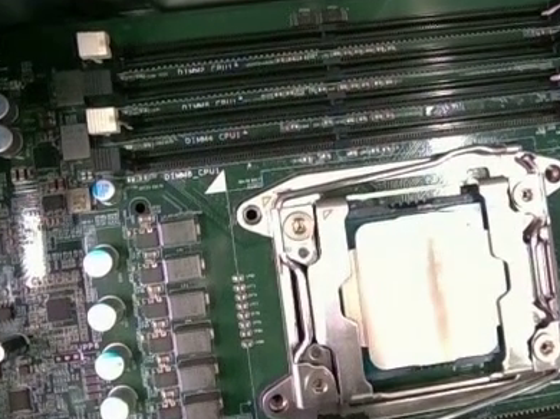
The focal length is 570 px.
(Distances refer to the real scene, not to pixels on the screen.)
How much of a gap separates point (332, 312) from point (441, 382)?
0.04 metres

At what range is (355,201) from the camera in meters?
0.17

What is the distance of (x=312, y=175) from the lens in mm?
168

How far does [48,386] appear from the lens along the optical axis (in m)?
0.17

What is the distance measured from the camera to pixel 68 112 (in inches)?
6.49

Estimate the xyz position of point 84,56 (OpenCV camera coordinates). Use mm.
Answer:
(-51, -40, 147)

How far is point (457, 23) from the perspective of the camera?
6.72 inches

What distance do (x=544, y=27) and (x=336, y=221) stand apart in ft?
0.29

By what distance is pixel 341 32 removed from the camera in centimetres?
16.9

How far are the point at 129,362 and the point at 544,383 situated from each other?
125mm

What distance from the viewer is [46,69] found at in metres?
0.17

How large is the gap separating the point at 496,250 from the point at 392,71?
6.1 cm

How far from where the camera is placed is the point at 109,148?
0.15 m

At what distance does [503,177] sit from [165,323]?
108 millimetres

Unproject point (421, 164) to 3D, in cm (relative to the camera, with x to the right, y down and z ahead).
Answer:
(4.2, -1.4, 16.9)

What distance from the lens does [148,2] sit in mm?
165

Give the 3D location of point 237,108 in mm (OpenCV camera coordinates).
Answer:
(-12, -29, 165)

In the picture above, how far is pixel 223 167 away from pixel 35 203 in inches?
2.15
